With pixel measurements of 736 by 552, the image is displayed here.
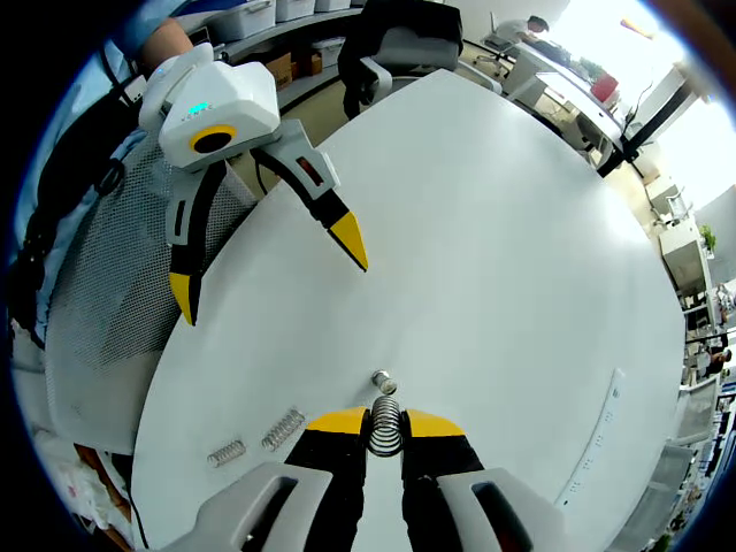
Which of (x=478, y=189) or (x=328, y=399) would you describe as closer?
(x=328, y=399)

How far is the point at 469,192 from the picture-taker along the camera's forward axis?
0.281 m

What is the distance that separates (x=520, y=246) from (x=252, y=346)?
0.329m

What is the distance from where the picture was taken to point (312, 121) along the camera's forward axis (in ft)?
4.080

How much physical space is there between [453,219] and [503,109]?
0.364m

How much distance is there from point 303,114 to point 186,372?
169.1 cm

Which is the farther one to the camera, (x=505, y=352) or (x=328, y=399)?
(x=505, y=352)

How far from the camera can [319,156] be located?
14.9cm

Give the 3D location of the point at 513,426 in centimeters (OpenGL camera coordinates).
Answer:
(15.3, -15.1, -21.6)

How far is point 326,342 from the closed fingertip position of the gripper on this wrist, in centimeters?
11.1

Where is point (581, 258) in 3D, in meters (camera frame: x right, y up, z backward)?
(0.318, 0.054, -0.282)

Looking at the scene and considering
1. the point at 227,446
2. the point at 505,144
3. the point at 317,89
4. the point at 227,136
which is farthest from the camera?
the point at 317,89

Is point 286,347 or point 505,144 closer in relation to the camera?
point 286,347

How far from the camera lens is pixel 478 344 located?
0.235 m

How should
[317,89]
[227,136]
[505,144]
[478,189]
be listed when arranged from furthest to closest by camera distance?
[317,89] > [505,144] > [478,189] > [227,136]

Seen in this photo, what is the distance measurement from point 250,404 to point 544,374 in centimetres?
32.8

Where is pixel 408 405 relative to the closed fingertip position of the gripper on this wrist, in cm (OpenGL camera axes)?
(2.5, -4.6, -8.9)

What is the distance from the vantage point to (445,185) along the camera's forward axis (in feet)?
0.917

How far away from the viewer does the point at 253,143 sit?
12.0cm

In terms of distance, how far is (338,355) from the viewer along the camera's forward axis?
0.220 meters

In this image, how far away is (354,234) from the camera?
0.574ft

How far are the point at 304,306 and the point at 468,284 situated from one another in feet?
0.561

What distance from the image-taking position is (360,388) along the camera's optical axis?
8.43 inches

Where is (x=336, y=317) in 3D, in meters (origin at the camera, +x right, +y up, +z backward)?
(-0.040, -0.024, -0.228)

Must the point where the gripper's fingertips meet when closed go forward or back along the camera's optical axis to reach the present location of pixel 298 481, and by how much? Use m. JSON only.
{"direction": "back", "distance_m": 0.078}

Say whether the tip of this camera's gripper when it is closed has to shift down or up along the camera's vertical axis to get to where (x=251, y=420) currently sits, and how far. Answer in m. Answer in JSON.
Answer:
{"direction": "down", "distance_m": 0.065}

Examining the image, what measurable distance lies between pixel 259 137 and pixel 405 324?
19.9 centimetres
